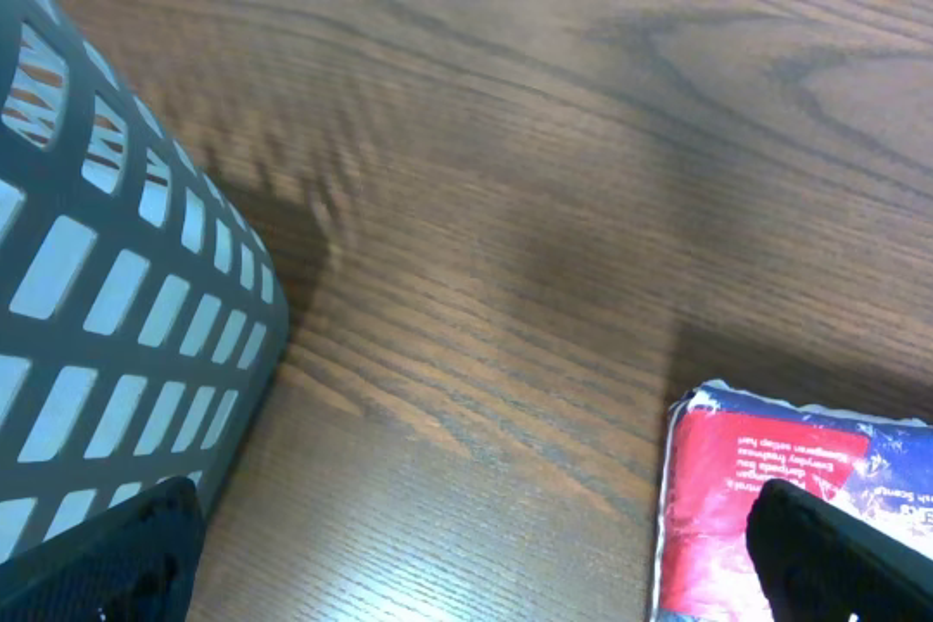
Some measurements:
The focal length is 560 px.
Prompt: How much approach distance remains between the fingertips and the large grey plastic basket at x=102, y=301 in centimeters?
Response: About 6.5 centimetres.

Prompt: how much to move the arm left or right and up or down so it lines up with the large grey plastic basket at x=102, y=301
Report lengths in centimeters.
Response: Go 9.9 centimetres left and 0.9 centimetres up.

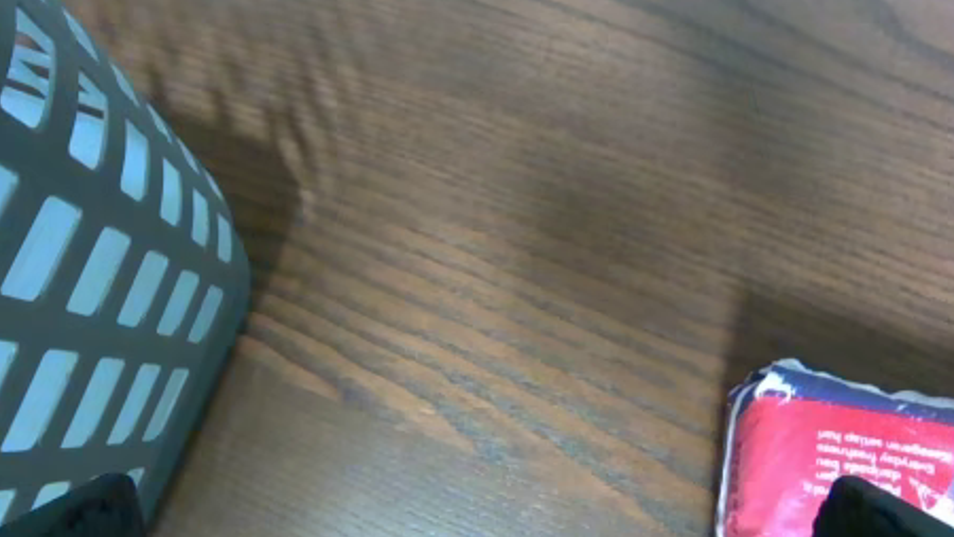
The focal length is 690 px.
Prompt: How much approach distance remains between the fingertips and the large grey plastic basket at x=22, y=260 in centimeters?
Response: About 6.5 centimetres.

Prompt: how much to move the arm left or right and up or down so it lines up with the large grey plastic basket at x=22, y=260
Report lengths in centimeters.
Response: Go 9.9 centimetres left and 0.8 centimetres up.

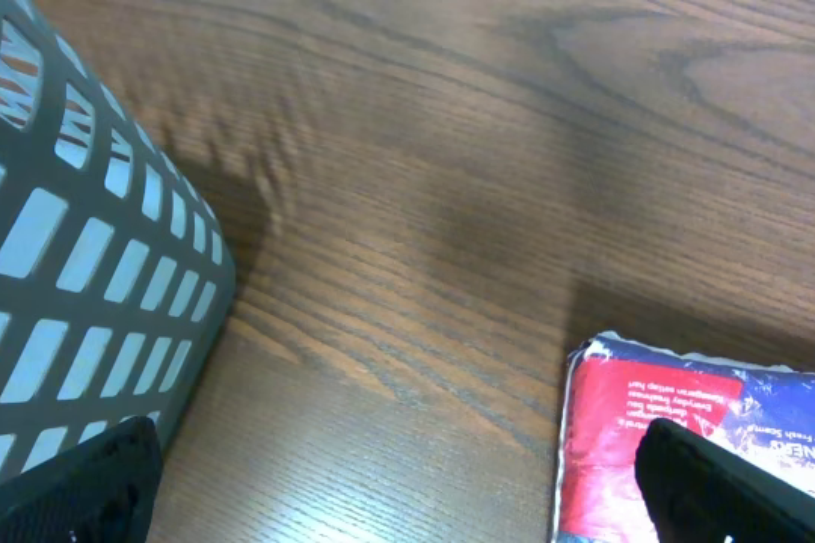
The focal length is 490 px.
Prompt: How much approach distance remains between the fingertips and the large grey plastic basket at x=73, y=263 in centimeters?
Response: About 6.5 centimetres.

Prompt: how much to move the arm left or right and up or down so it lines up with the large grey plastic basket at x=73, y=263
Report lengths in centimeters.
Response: Go 9.9 centimetres left and 0.9 centimetres up.

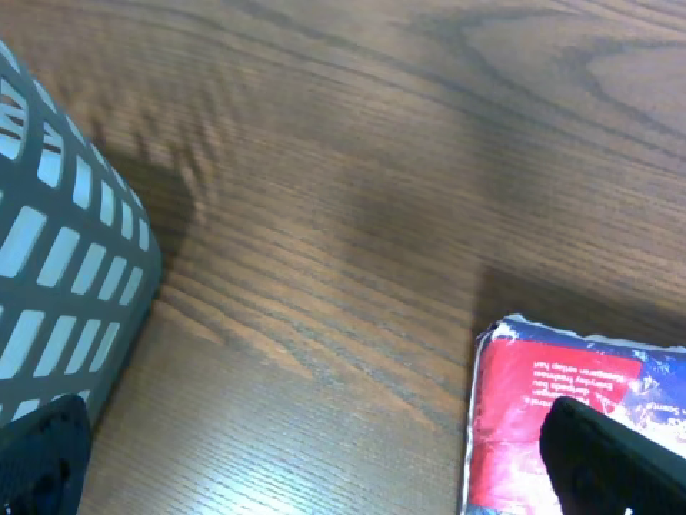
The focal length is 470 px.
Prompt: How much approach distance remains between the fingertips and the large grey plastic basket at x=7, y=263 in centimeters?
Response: About 6.5 centimetres.

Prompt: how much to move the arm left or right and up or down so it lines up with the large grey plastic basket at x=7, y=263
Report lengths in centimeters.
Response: Go 10.1 centimetres left and 0.4 centimetres up.

